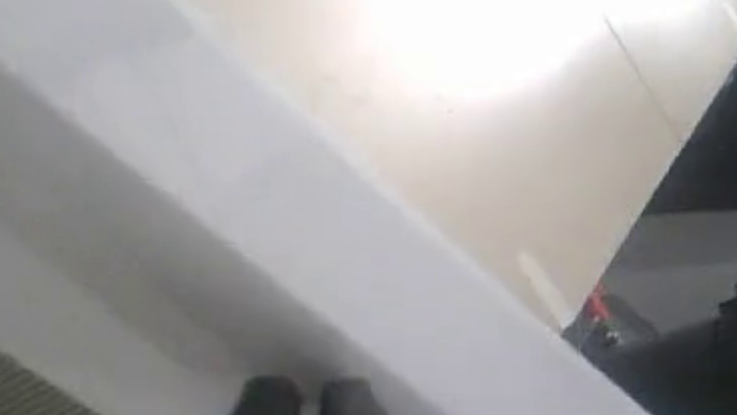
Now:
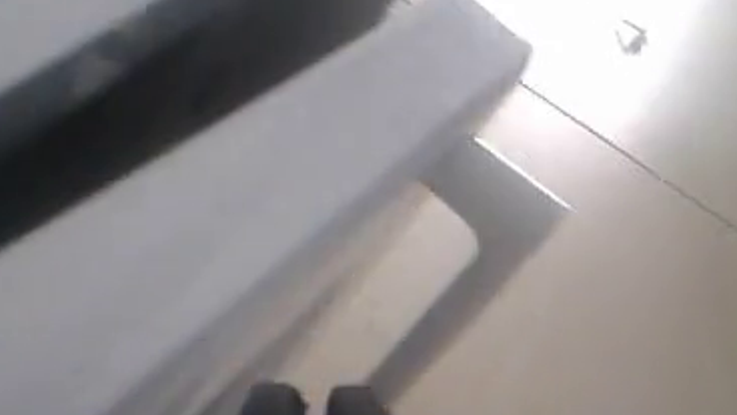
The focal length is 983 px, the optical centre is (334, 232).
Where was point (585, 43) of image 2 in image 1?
out of view
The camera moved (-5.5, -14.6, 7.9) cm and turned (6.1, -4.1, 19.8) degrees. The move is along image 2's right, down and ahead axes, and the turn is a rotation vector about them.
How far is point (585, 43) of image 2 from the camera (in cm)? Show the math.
Match in image 1: out of view, so can't triangulate
Depth ≈ 82.9 cm
